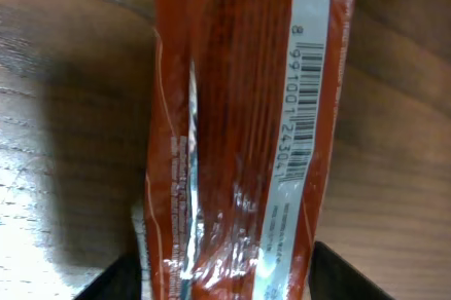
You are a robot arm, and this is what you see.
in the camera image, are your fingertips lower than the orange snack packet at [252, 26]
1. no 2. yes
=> 2. yes
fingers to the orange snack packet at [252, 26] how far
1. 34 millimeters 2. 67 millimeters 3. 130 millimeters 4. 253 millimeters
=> 2. 67 millimeters
